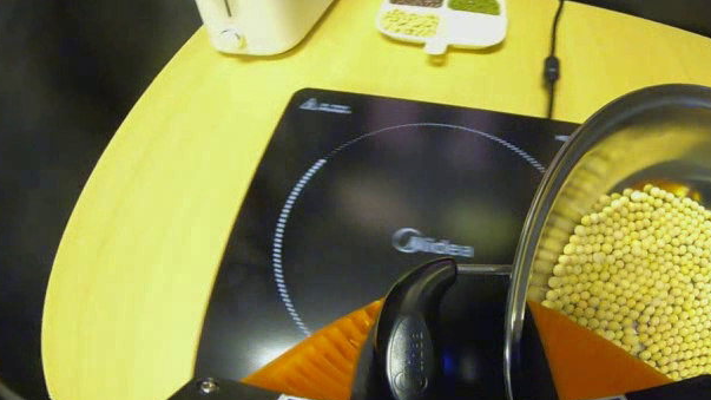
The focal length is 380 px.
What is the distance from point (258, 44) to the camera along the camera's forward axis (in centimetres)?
33.8

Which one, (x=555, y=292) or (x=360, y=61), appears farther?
(x=360, y=61)

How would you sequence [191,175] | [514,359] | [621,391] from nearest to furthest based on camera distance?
[621,391] → [514,359] → [191,175]

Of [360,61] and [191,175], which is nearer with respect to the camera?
[191,175]

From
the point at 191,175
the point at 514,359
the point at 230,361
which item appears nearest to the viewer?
the point at 514,359

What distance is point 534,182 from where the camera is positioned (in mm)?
228

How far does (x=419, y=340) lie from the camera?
0.366 feet

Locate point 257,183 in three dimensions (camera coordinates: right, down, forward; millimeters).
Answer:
(-69, -11, 257)

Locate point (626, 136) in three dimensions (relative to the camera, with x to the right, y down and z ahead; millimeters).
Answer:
(127, -32, 142)

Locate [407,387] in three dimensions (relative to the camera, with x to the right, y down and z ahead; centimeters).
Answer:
(1.2, 6.5, 10.2)

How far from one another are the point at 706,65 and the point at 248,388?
0.611 m

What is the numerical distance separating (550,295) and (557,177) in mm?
73

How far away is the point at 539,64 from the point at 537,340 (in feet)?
1.149

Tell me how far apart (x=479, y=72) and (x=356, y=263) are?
0.256 m

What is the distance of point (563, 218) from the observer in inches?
6.12

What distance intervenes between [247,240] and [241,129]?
13.6 cm

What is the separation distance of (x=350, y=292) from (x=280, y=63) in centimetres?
27.7

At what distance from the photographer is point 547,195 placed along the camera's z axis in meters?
0.118

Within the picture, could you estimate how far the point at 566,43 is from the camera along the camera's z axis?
356 mm

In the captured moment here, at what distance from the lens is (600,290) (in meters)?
0.150

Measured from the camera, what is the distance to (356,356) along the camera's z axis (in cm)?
10.9

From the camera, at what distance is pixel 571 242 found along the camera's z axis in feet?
0.536

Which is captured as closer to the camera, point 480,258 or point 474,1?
point 480,258
